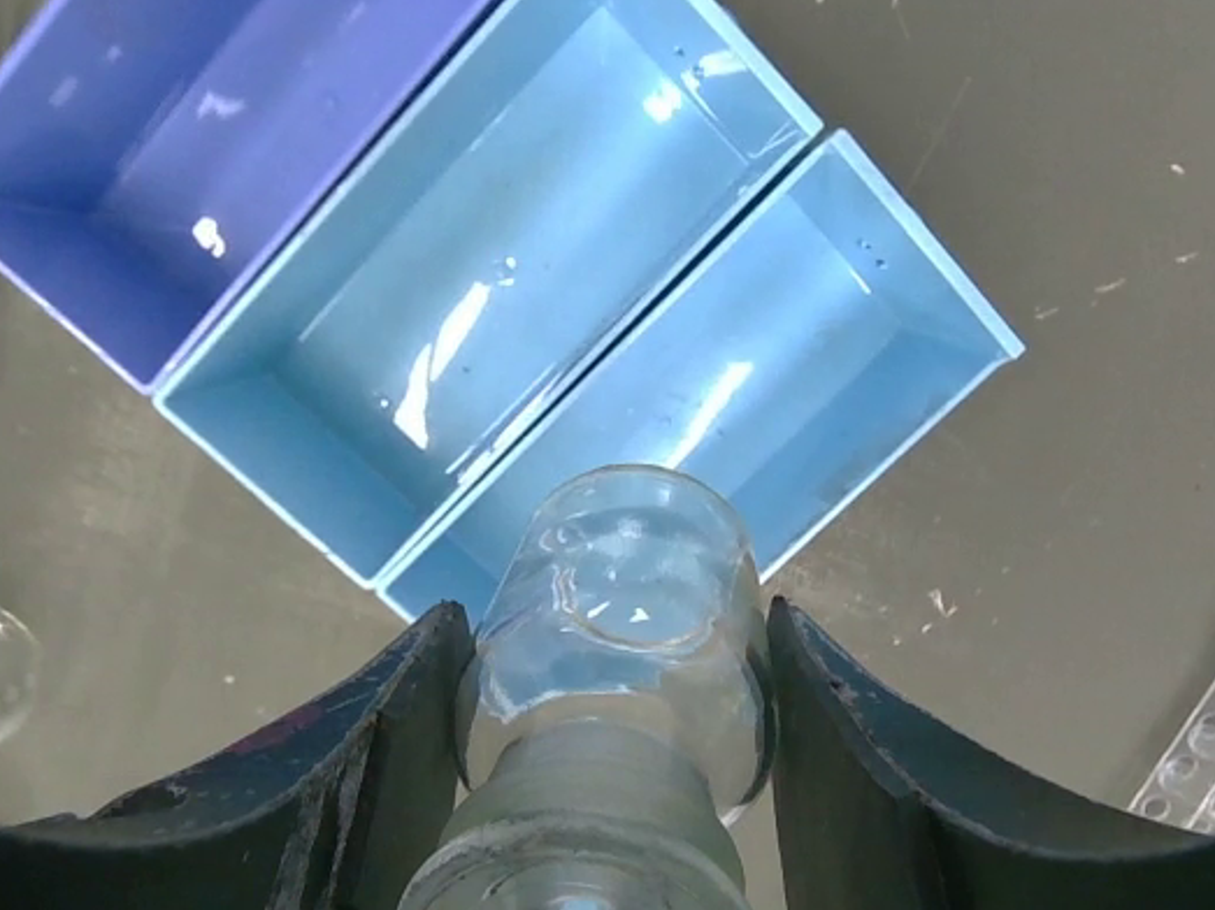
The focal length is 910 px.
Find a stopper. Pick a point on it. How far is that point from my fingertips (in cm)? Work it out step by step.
Where the fingertips would meet: at (620, 623), depth ≈ 14.9 cm
Stopper: at (609, 737), depth ≈ 10.3 cm
Ahead = object depth − fingertip depth = 10.3 − 14.9 = -4.6 cm
Right of the fingertips ≈ 0.0 cm
Down from the fingertips ≈ 0.7 cm
Straight-line distance = √(ahead² + right² + down²) = √((-4.6)² + 0.0² + 0.7²) = 4.7 cm
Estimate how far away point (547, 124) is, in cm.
28.5
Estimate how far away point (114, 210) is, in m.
0.284
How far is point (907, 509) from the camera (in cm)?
32.1
